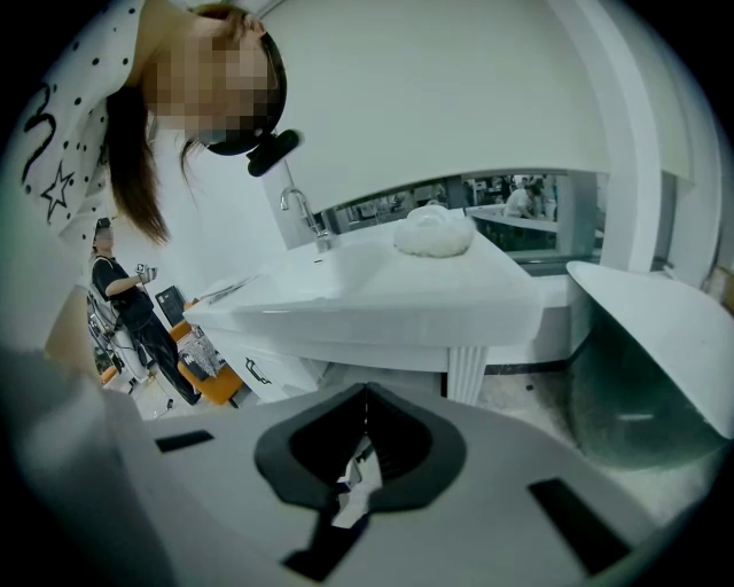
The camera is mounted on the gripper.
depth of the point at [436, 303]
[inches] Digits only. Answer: 5.3
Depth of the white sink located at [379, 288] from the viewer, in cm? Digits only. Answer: 23.1
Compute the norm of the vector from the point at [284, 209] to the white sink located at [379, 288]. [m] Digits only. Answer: 0.438
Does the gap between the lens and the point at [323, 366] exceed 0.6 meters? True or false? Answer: false
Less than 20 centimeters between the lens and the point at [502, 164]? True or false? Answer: false
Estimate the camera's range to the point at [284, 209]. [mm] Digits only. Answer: 465
